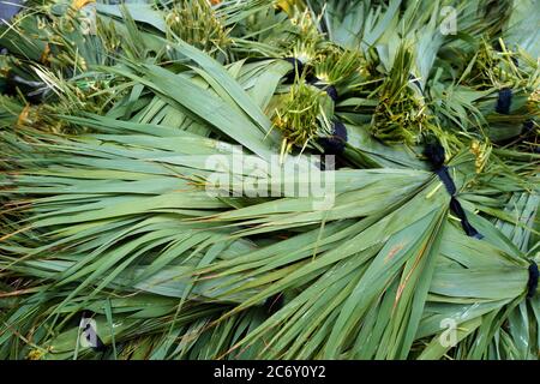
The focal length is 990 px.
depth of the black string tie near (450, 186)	1126 mm.
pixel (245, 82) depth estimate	1188 mm.
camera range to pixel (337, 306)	1047 mm.
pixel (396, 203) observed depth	1100 mm.
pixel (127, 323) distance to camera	1087 mm.
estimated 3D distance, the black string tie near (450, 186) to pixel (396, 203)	72 mm.
